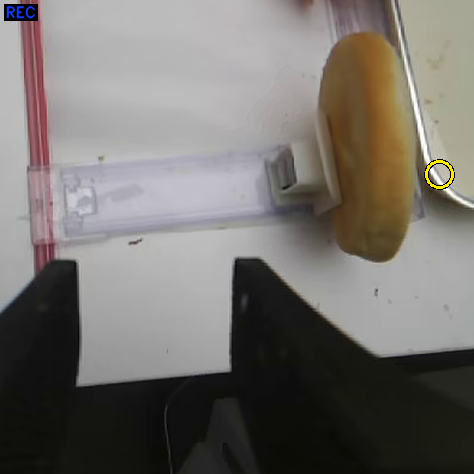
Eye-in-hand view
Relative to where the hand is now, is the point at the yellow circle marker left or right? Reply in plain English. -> Going by the photo, right.
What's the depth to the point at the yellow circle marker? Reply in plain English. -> That's 29.9 centimetres.
